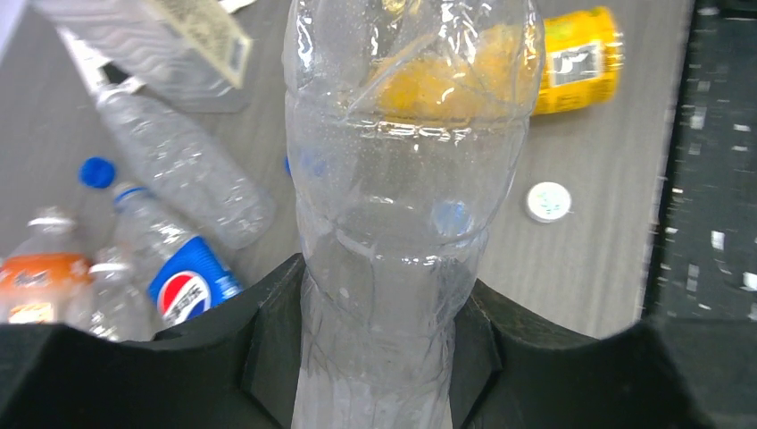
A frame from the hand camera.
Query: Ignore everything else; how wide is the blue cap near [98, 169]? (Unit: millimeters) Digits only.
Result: 33
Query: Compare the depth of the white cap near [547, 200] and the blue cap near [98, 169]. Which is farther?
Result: blue cap
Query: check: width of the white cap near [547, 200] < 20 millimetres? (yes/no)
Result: no
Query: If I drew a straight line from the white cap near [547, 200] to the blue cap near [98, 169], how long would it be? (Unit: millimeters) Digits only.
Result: 416
